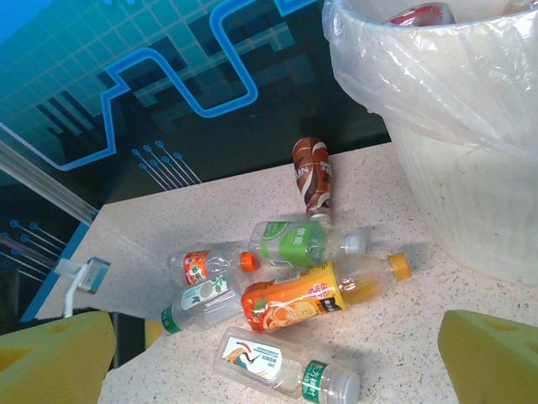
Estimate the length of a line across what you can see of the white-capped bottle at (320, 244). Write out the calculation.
True size ~ 16.2 cm
Opposite edges: (249, 244), (365, 244)
Size in the image = 365 - 249 = 116 px
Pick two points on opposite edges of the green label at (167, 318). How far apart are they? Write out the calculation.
True size ~ 3.5 cm
Opposite edges: (164, 309), (173, 332)
Size in the image = sqrt((173 - 164)**2 + (332 - 309)**2) = 25 px
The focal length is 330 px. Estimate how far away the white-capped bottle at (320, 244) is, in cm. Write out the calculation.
Depth = focal length * true size / size in the image = 330 * 16.2 / 116 = 46.1 cm
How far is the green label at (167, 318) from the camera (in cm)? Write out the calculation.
Depth = focal length * true size / size in the image = 330 * 3.5 / 25 = 46.2 cm
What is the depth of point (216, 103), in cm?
56.9
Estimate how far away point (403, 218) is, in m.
0.448
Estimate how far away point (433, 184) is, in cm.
28.6
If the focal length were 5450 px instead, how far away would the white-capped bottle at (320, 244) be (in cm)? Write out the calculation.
Depth = focal length * true size / size in the image = 5450 * 16.2 / 116 = 761.1 cm
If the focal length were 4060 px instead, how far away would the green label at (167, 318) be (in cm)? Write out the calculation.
Depth = focal length * true size / size in the image = 4060 * 3.5 / 25 = 568.4 cm
